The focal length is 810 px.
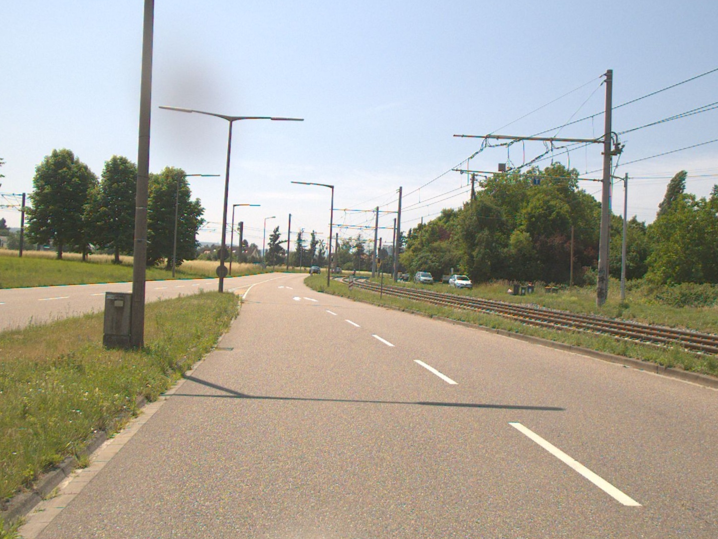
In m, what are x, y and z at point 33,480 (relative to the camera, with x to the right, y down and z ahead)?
(-2.15, 1.33, 5.26)

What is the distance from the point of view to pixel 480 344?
18109 mm

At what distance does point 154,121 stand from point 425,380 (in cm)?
604

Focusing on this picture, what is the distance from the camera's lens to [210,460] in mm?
6470

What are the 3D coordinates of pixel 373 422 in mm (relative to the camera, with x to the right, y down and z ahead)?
(146, 1459, 8061)

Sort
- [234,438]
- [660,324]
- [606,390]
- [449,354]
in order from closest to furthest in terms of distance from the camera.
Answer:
1. [234,438]
2. [606,390]
3. [449,354]
4. [660,324]

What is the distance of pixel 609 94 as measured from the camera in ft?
122

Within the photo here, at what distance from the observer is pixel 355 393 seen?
10.1 m

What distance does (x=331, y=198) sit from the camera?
70807 mm

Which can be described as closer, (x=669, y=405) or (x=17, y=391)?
(x=17, y=391)

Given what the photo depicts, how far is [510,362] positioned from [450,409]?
5.65 metres

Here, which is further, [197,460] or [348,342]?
[348,342]

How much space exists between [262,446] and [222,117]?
35803mm

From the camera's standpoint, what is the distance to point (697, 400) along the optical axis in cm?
1026

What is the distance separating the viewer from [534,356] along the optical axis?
15.7 m

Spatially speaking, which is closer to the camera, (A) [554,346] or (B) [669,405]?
(B) [669,405]

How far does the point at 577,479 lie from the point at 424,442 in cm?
161

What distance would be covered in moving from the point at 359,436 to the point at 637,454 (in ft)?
7.97

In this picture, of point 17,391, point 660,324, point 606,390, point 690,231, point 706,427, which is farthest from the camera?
point 690,231

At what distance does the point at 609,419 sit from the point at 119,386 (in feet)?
17.4

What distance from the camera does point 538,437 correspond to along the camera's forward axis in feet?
24.9

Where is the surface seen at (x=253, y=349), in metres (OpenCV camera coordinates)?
(-2.06, 1.48, 15.58)

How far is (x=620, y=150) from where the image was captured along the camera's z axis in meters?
37.2
